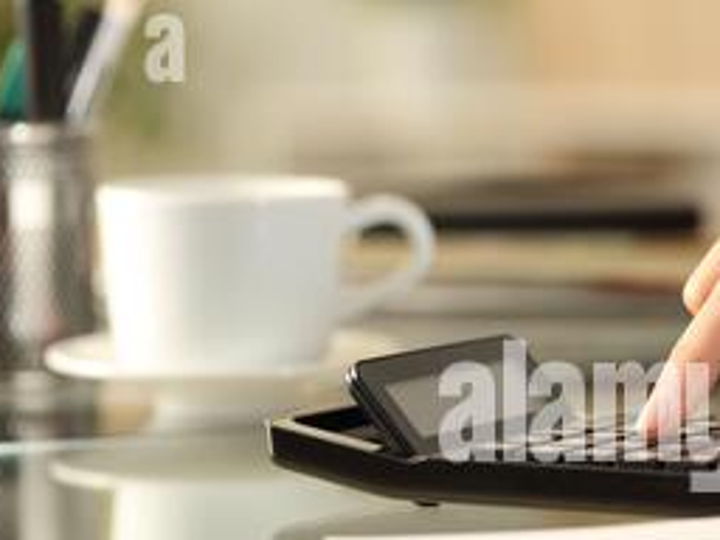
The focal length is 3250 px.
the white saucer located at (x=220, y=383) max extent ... 12.7 centimetres
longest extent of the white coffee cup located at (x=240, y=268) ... 12.3 centimetres
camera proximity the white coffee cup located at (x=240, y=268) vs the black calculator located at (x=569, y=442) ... the black calculator
